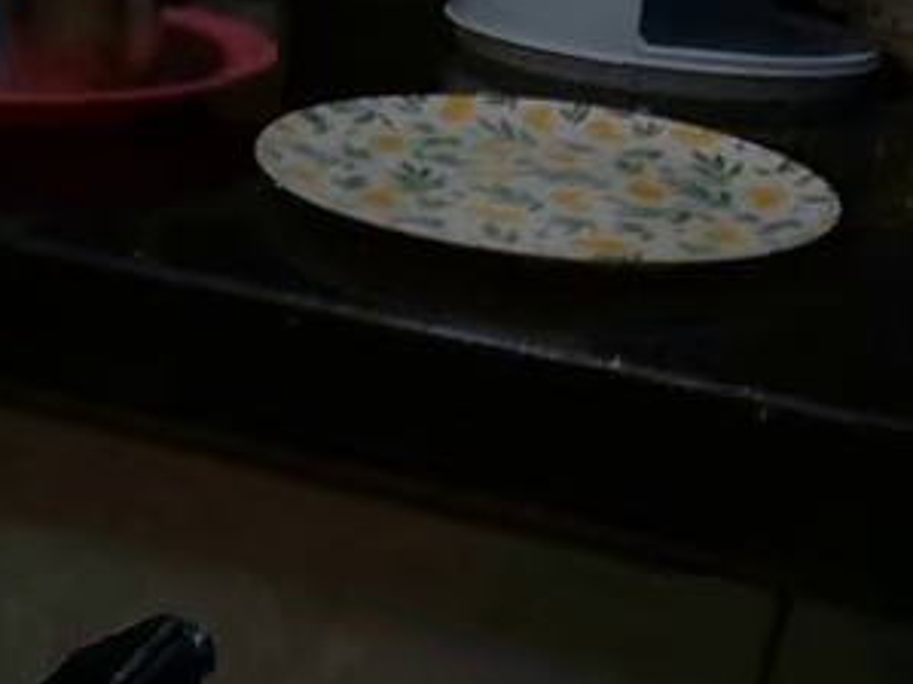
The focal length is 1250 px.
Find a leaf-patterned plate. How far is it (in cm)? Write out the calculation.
Location: (526, 175)
Edges: (257, 142), (839, 215)
Span in pixels = sqrt((839 - 257)^2 + (215 - 142)^2) = 587 px
Actual span ≈ 18.0 cm
Distance from the camera = focal length * actual span / span in pixels = 1250 * 18.0 / 587 = 38.3 cm
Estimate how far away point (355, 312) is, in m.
0.305
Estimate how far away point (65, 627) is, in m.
0.410
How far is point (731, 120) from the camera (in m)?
0.542
